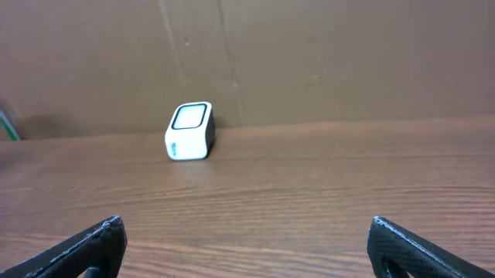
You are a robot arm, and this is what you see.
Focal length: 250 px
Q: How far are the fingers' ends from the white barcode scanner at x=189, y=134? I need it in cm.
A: 43.9
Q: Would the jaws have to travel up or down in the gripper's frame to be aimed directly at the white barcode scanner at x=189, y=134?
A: down
